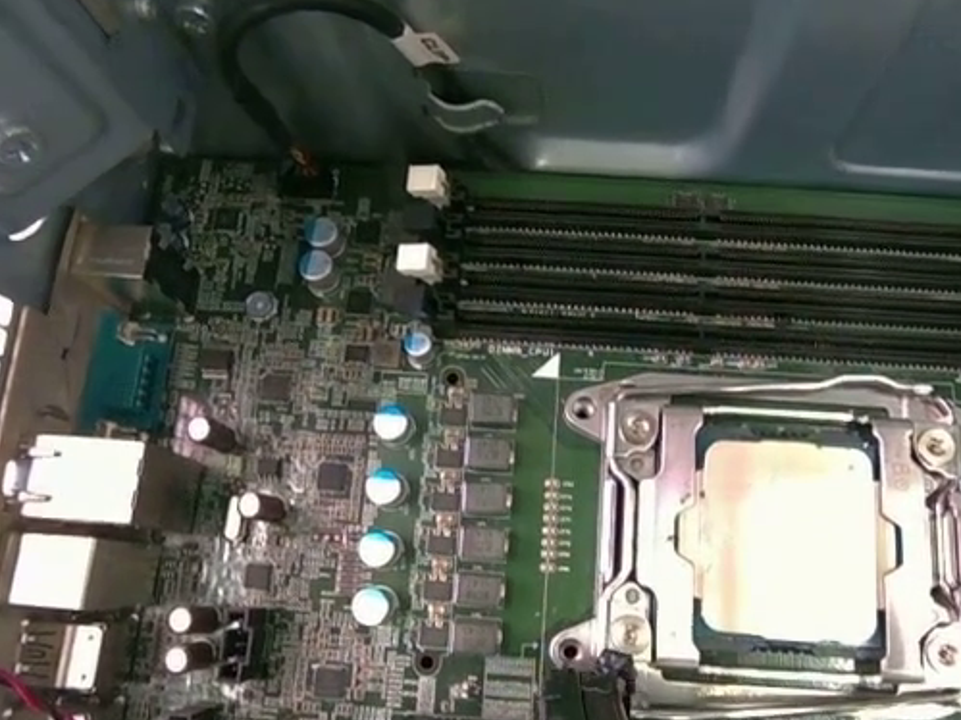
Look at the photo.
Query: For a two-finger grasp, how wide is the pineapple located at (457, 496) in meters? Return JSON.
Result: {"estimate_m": null}
